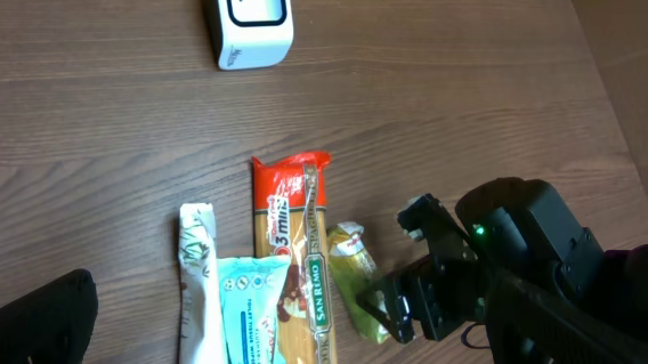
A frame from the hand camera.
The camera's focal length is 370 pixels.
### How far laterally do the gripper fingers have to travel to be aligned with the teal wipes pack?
Roughly 1.3 inches left.

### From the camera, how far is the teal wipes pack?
About 14.8 inches from the camera.

